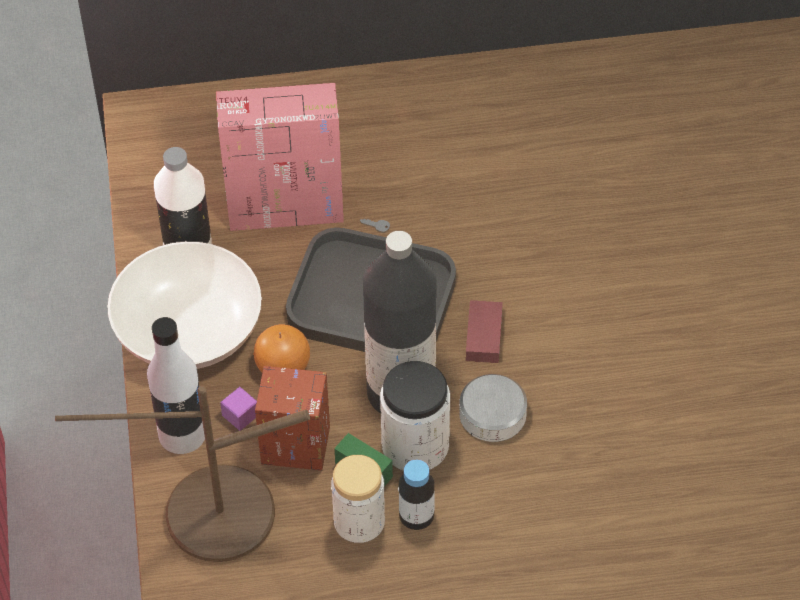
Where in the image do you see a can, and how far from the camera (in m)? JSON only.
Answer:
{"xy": [493, 407], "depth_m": 2.642}

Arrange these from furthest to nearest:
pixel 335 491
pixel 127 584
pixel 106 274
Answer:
pixel 106 274, pixel 127 584, pixel 335 491

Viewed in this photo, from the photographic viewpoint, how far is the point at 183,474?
2.628 meters

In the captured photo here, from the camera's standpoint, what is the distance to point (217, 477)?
251.4 cm

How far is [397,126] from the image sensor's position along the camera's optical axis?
116.76 inches

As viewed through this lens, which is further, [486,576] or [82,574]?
[82,574]

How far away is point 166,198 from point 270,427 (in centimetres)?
42.8

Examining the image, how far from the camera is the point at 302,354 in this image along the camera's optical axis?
2673mm

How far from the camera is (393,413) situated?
253.8cm

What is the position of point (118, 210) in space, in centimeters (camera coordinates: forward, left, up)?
(288.0, 38.5, 12.2)

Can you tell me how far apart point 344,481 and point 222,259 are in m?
0.430

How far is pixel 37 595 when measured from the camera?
3.530m

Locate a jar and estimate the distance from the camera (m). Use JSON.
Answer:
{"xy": [415, 414], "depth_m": 2.521}

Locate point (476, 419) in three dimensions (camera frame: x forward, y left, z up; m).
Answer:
(2.631, -0.095, -0.149)

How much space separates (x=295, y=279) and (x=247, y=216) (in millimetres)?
123

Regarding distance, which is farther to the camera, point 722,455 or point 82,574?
point 82,574

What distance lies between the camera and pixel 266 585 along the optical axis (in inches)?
99.77

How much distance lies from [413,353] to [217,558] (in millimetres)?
343

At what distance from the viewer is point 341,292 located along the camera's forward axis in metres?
2.790
